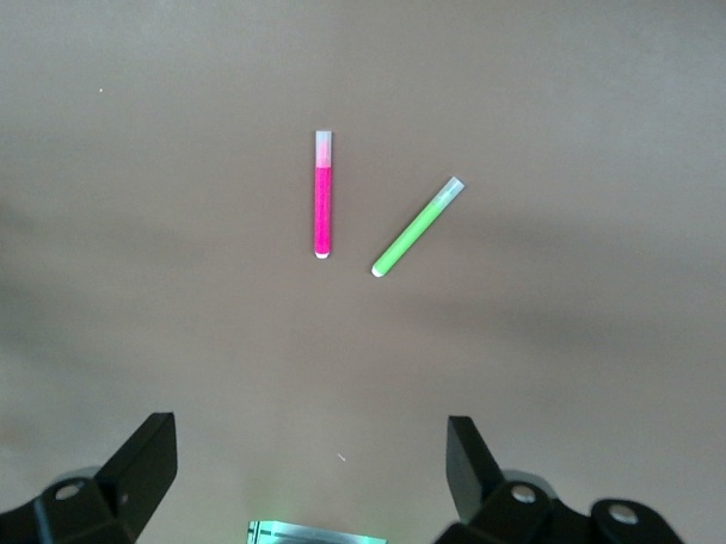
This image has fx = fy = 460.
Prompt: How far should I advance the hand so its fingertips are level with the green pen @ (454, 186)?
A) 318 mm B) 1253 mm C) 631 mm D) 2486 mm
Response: A

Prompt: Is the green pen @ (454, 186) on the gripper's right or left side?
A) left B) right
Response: B

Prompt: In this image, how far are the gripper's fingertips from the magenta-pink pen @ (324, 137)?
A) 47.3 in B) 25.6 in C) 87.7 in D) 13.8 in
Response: D

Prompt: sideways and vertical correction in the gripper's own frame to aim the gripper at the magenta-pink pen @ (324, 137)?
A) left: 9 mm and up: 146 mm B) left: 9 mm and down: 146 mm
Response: A

